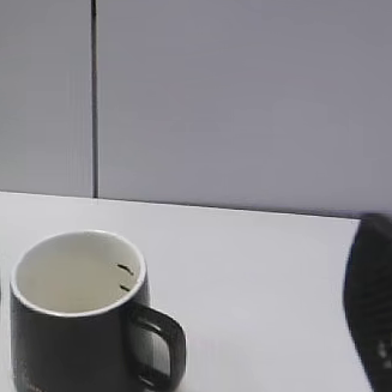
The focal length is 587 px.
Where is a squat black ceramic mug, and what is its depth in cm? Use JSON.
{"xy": [85, 327], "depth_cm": 31.5}
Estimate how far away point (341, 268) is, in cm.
48.7
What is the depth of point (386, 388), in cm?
10.5
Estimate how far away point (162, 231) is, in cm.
52.1
